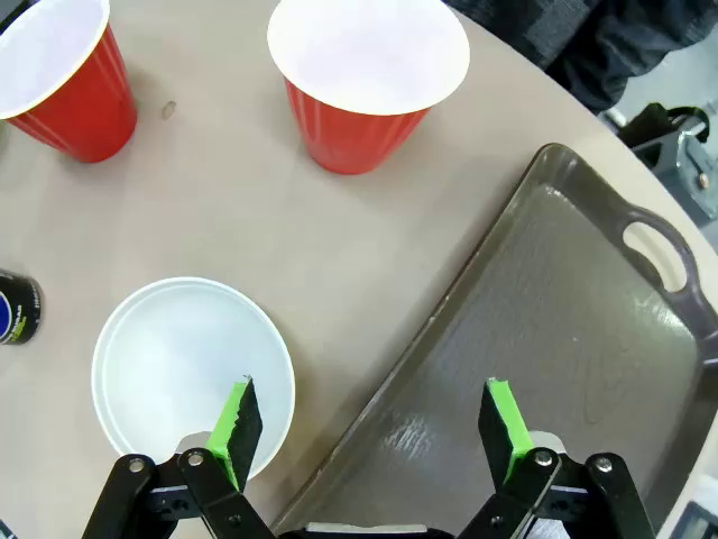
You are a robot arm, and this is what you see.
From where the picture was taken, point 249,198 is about 10.1 inches away.
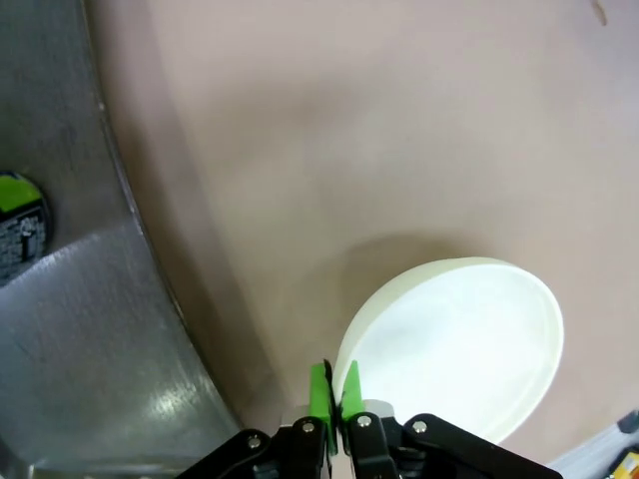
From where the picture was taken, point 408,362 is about 6.2 inches away.
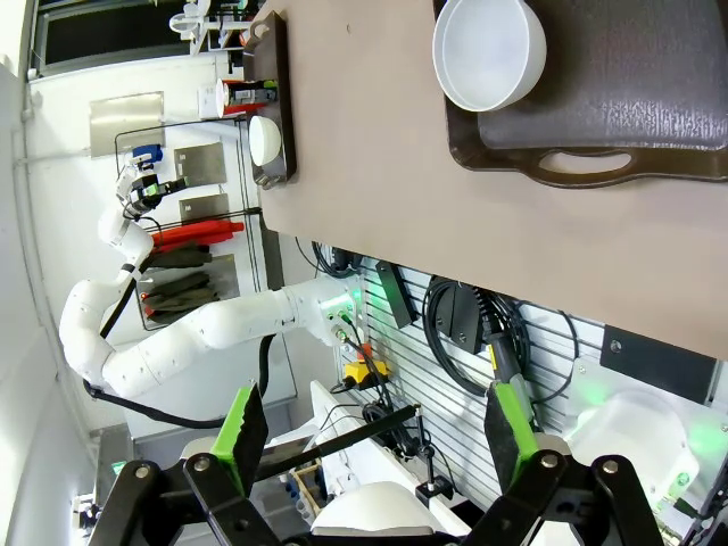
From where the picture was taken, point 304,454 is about 24.7 inches away.
